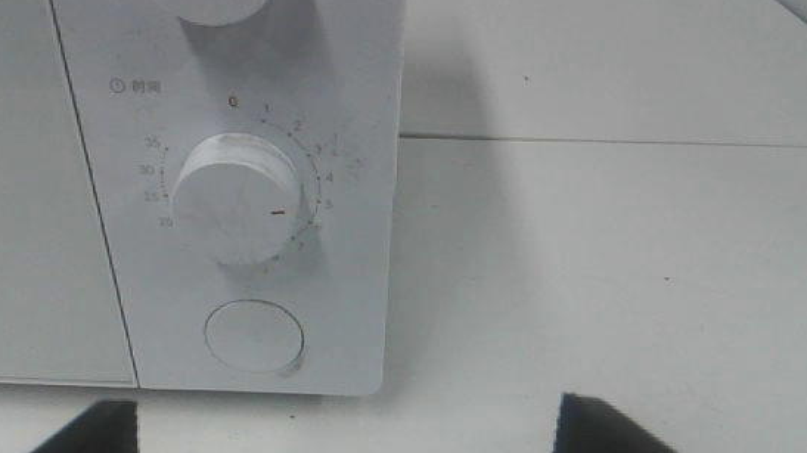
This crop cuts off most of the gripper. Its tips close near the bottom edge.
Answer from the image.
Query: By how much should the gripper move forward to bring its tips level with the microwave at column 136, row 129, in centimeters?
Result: In the pointing direction, the distance still to close between the jaws and the microwave at column 136, row 129 is 11.6 cm.
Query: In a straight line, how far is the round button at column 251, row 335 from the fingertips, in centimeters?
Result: The round button at column 251, row 335 sits 14.7 cm from the gripper's fingertips.
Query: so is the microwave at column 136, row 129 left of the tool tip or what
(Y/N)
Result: Y
